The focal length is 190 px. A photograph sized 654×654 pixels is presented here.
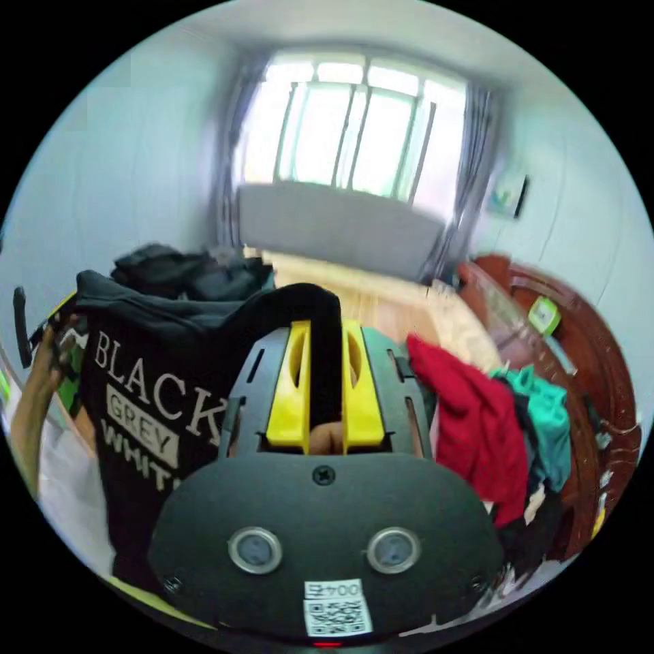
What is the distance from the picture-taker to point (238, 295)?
889 mm

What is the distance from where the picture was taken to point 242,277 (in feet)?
3.30

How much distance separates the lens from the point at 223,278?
983 mm
